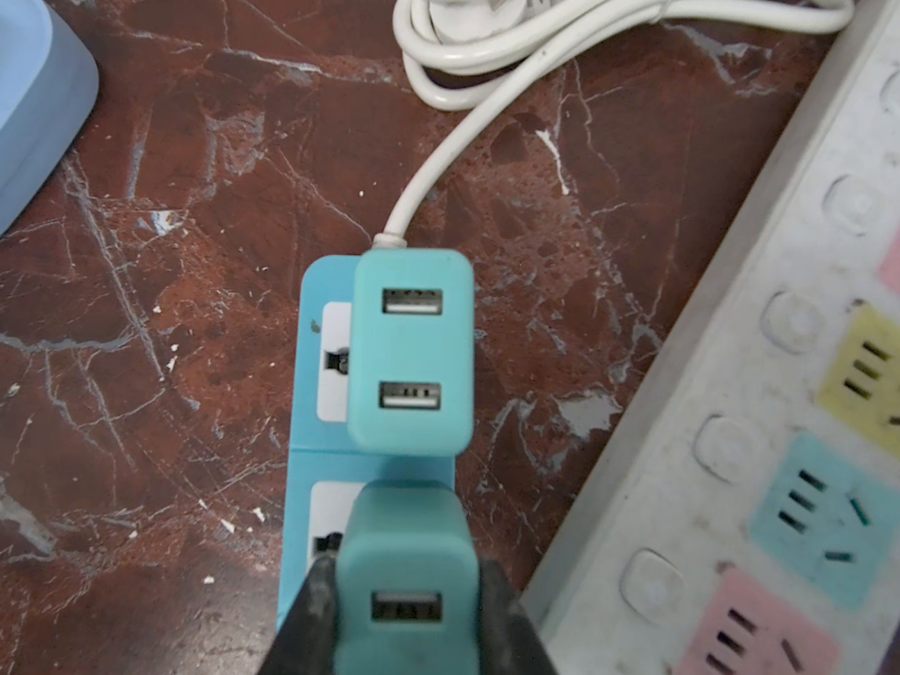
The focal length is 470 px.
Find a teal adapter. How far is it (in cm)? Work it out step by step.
Location: (410, 342)
Opposite edges: (348, 352), (473, 352)
Size in the image = 473 − 348 = 125 px
Physical size ≈ 2.5 cm
Distance = focal length × physical size / size in the image = 470 × 2.5 / 125 = 9.4 cm
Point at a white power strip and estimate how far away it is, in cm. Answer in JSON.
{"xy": [725, 579], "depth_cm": 13.0}
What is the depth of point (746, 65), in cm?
19.0
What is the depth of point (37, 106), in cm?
16.9
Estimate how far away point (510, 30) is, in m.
0.161
